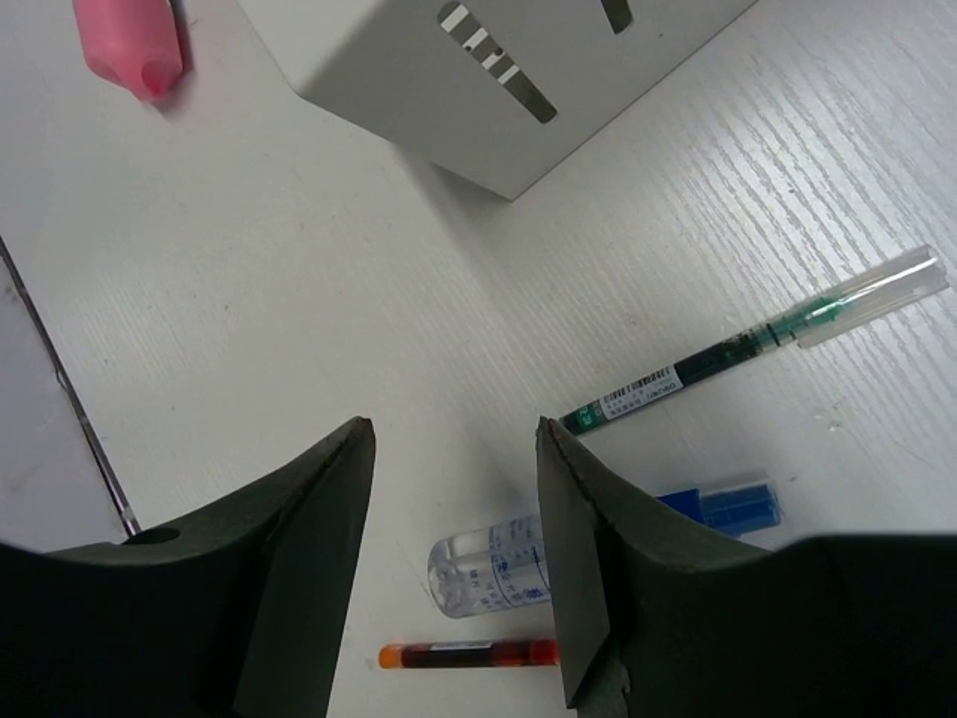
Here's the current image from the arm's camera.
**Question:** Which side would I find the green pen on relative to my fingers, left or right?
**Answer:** Right, no doubt.

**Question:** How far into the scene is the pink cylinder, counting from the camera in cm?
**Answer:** About 26.7 centimetres.

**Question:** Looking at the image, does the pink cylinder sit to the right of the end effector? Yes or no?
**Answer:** no

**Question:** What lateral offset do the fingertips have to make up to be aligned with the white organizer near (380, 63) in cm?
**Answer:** Around 1.5 centimetres left.

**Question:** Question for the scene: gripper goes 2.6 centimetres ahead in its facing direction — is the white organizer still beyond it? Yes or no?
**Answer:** yes

